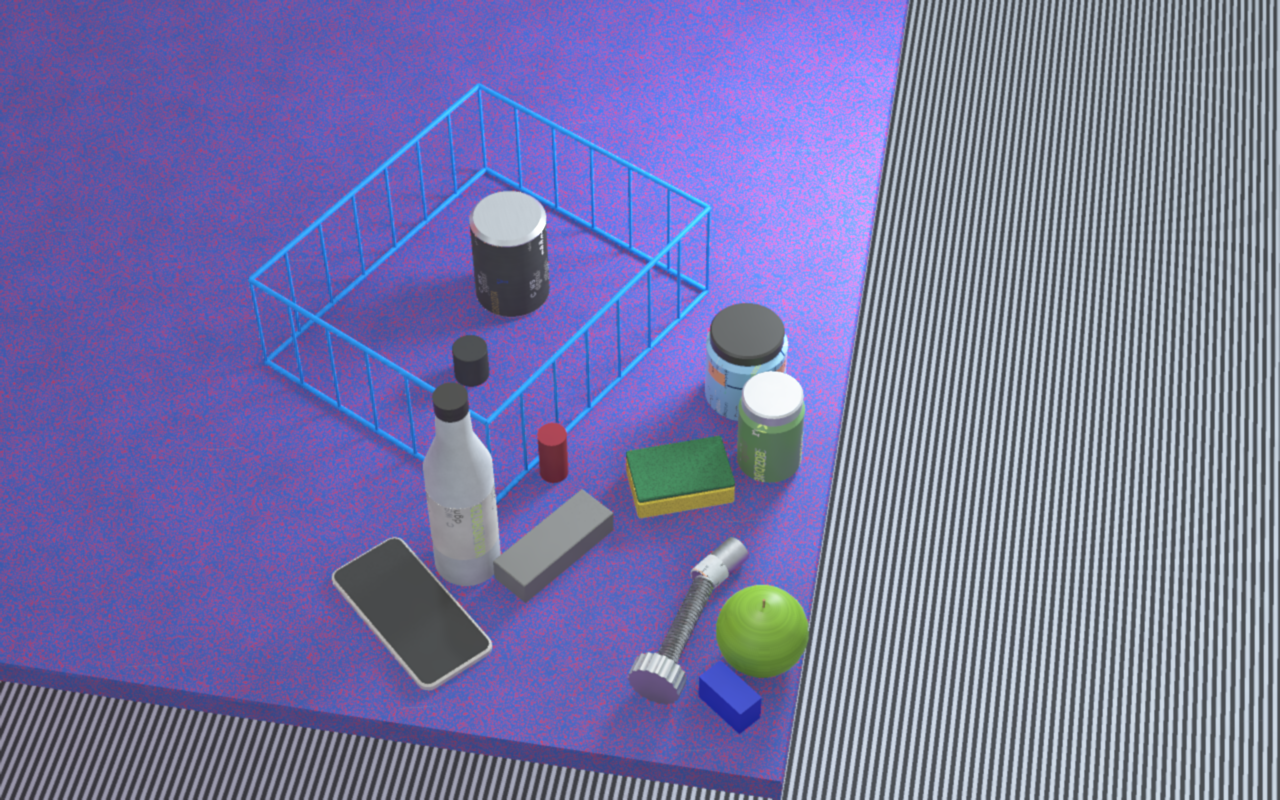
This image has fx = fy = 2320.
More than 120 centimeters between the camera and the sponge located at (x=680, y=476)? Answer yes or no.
Yes
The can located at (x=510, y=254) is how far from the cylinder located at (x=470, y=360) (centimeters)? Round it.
roughly 11 centimeters
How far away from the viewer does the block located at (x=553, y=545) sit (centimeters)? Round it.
Approximately 209 centimeters.
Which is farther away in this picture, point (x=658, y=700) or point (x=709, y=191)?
Point (x=709, y=191), I'd say.
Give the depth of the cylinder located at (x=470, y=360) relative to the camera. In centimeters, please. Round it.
The camera is 221 centimeters from the cylinder located at (x=470, y=360).
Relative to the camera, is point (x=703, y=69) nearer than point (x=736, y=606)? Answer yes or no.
No
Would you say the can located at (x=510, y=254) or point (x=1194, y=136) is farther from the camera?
My answer is point (x=1194, y=136).
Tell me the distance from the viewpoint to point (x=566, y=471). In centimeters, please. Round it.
The camera is 216 centimeters from point (x=566, y=471).
